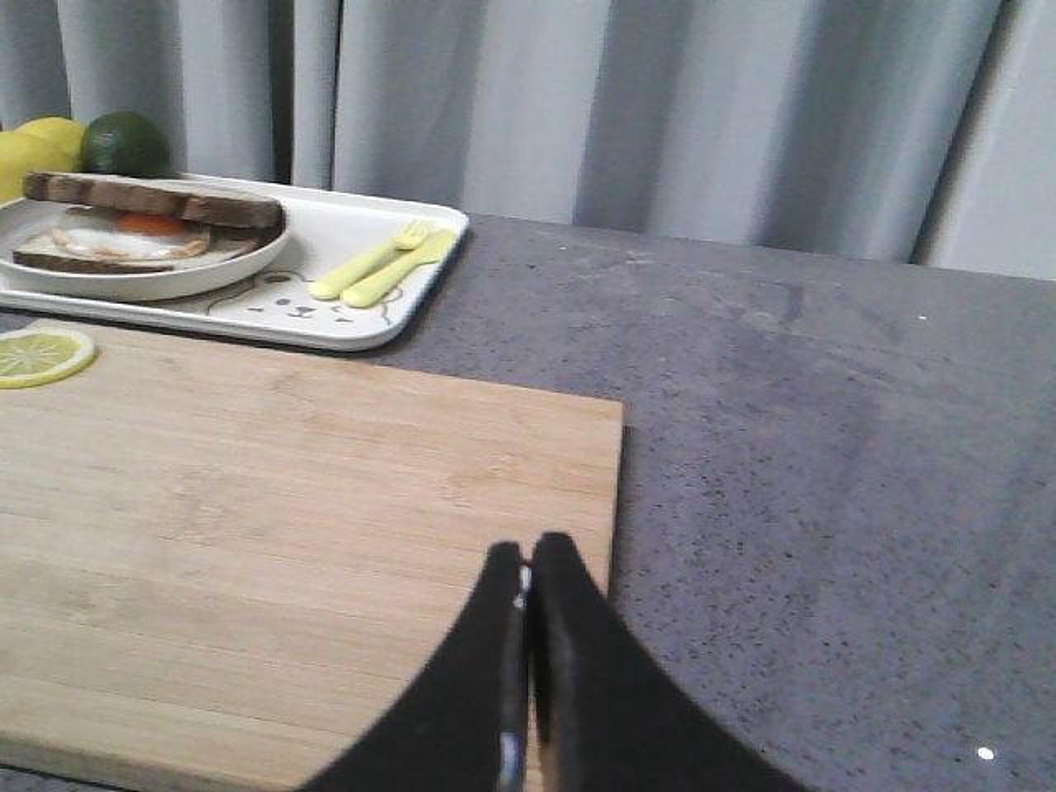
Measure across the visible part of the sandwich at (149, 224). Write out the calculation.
Real span ≈ 6.1 cm
Edge pixels: (145, 272), (153, 181)
Span in the image = √((153 − 145)² + (272 − 181)²) = 91 px
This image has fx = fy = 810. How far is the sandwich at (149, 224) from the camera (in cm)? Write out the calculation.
Depth = focal length × real span ÷ span in the image = 810 × 6.1 ÷ 91 = 54.3 cm
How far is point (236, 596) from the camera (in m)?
0.285
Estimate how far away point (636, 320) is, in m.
0.560
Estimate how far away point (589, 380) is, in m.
0.479
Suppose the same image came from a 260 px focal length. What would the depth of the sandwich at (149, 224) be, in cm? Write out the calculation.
Depth = focal length × real span ÷ span in the image = 260 × 6.1 ÷ 91 = 17.4 cm
